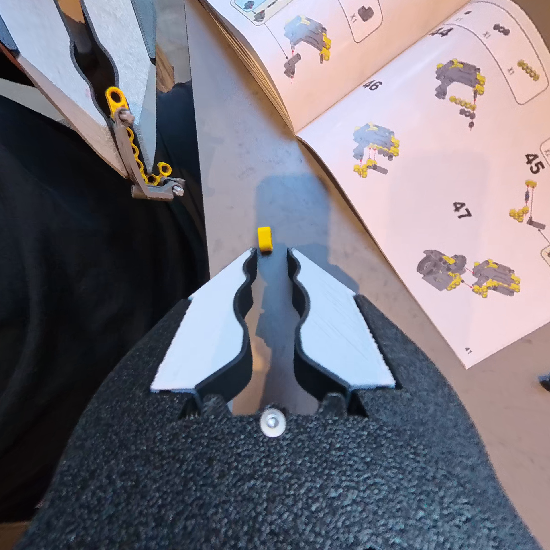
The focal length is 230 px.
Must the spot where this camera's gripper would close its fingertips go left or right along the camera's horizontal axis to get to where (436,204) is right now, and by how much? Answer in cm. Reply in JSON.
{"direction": "right", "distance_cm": 9.7}

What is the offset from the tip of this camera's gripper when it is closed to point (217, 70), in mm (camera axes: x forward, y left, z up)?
(7, 39, 127)

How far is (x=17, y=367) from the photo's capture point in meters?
0.13

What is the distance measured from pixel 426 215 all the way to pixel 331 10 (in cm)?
12.2

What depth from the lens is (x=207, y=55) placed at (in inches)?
6.30

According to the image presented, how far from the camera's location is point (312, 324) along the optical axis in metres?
0.08

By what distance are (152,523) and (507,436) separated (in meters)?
0.19

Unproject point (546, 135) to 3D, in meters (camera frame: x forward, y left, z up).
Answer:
(0.130, -0.153, 0.078)

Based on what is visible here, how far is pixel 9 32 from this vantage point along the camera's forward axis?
0.360 feet

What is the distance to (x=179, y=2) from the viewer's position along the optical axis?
2.940ft

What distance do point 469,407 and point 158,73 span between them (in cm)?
113.9

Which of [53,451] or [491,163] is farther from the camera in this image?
[53,451]

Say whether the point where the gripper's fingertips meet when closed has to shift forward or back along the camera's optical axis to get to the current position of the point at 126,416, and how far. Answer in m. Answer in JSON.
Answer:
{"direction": "back", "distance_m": 0.096}

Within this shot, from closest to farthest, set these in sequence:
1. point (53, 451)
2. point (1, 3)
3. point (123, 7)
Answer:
point (1, 3) → point (123, 7) → point (53, 451)

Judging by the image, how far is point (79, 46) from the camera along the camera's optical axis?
0.15m

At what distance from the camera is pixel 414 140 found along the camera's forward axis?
132mm

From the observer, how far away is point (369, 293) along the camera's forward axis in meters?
0.15

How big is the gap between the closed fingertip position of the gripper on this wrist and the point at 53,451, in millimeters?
220

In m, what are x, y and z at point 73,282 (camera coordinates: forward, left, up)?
(0.153, 0.133, -0.005)

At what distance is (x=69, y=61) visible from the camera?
4.71 inches

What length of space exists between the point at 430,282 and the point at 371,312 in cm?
7.9

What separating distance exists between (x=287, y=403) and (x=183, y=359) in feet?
0.36

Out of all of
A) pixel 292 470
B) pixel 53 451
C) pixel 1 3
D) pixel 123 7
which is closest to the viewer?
pixel 292 470

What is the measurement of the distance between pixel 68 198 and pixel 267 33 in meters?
0.16

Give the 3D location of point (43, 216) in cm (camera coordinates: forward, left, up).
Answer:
(14.4, 14.5, 3.7)

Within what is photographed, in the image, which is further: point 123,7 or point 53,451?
point 53,451

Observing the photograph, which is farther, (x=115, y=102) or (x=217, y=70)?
(x=217, y=70)
